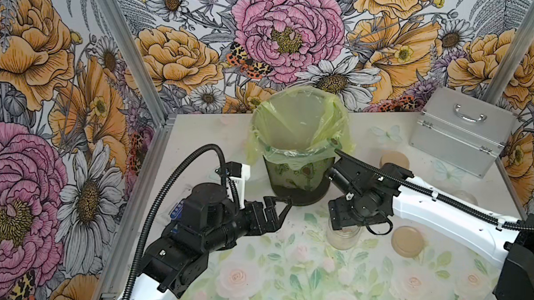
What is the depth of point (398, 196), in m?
0.551
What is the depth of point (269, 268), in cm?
88.0
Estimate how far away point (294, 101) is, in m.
0.923
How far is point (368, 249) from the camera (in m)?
0.917
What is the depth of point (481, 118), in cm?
100.8
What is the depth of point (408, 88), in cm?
119.3
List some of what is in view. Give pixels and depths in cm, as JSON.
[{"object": "green plastic bin liner", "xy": [300, 128], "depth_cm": 94.1}, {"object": "silver metal case", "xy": [467, 132], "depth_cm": 98.4}]
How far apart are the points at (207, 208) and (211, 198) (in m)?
0.018
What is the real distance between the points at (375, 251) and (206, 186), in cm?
54.4
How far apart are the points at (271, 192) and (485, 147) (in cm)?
64.4
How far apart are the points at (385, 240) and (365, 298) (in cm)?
16.8
